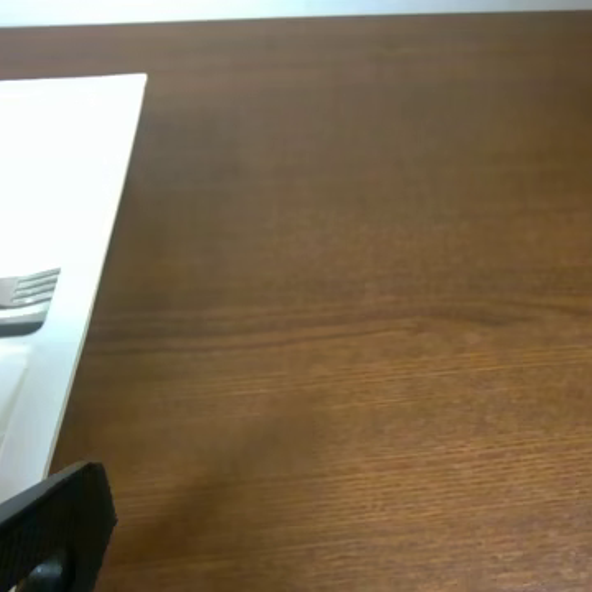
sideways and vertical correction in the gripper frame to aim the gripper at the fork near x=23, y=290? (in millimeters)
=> 186 left and 48 down
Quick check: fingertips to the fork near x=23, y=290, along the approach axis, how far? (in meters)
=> 0.192
